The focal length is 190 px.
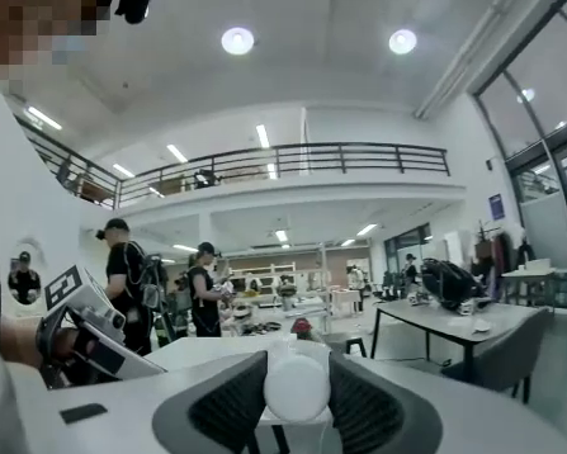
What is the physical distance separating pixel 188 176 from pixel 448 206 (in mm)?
5931

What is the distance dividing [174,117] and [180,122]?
0.221m

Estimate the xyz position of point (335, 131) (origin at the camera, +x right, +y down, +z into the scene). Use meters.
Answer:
(1.104, -2.143, 4.047)

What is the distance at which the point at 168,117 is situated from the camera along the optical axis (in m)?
4.208

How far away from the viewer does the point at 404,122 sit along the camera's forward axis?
4036 millimetres

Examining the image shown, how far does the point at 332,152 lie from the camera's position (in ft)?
12.602

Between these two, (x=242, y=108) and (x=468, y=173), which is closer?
(x=468, y=173)

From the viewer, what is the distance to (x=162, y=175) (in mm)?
4086

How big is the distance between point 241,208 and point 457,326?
10.973 ft

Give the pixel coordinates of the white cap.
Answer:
[298,387]

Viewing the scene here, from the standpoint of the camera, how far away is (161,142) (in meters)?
5.442

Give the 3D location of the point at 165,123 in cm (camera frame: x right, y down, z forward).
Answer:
(-289.8, -263.2, 426.5)

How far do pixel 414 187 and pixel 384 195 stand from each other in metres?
0.707

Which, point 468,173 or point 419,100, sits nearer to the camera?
point 468,173

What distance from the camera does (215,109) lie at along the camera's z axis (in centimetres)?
417.9

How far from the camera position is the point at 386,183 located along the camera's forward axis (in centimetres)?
331.8

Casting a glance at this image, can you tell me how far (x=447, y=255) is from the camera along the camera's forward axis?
3.343 metres
